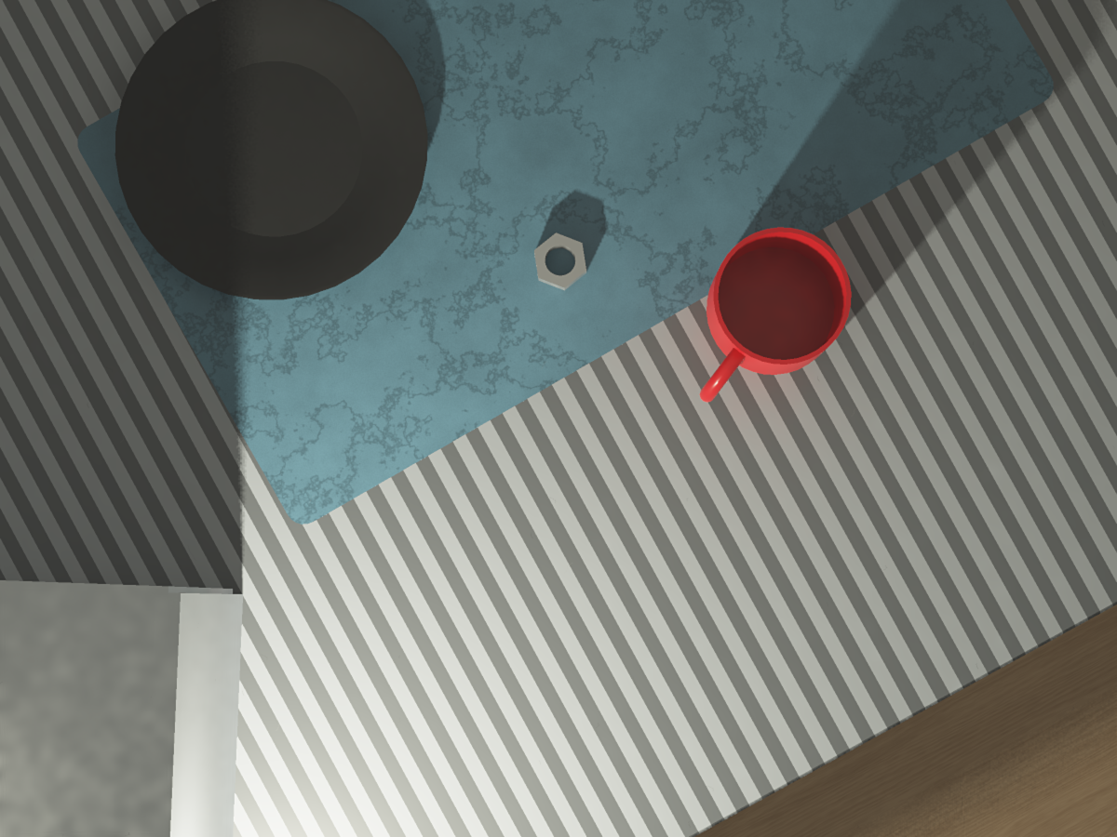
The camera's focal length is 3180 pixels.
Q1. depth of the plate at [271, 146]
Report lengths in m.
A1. 2.11 meters

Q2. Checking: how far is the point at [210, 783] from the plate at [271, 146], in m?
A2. 0.44 meters

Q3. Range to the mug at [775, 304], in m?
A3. 2.11 meters

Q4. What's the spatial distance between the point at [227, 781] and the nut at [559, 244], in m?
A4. 0.41 meters

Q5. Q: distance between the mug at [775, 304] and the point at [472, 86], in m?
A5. 0.25 meters

